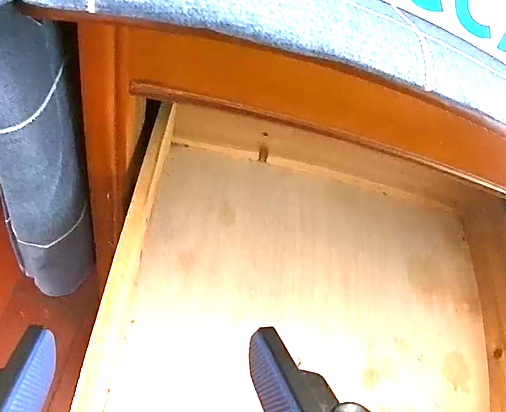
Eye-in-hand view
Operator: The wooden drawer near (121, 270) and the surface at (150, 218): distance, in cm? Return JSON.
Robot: {"estimate_cm": 10.7}
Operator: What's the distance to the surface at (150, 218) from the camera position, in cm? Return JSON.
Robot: {"estimate_cm": 33.1}
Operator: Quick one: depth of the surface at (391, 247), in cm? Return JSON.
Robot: {"estimate_cm": 38.7}
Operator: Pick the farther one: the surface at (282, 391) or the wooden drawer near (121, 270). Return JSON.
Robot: {"estimate": "wooden drawer near (121, 270)"}
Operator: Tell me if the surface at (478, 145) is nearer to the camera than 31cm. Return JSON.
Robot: {"estimate": true}
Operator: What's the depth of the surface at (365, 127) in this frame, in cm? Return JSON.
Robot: {"estimate_cm": 23.3}
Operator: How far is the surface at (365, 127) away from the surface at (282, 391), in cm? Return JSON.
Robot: {"estimate_cm": 18.0}
